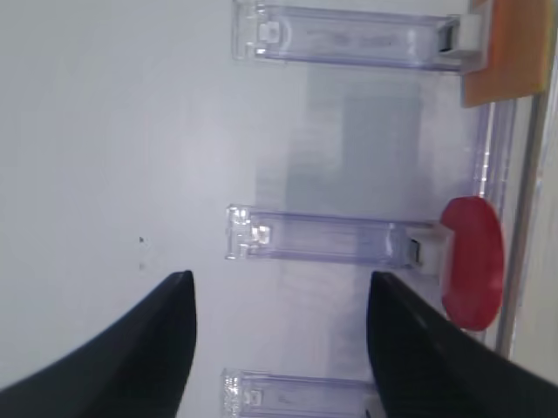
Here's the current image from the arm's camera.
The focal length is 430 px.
Is it the case that the standing tomato slice at [471, 262] lies farther from the camera than pixel [302, 300]?
nope
How far is pixel [540, 44] from where the picture was taken? Round it.
The photo places pixel [540, 44] at a depth of 20 centimetres.
For pixel [291, 51] and pixel [95, 372], whose distance to the camera is larger?
Of pixel [291, 51] and pixel [95, 372], the one farther from the camera is pixel [291, 51].
depth from camera for pixel [432, 52]
Round it.
The camera is separated from pixel [432, 52] by 29 centimetres.
Compute the depth of pixel [286, 375] in camera coordinates. Round it.
The depth of pixel [286, 375] is 32 centimetres.
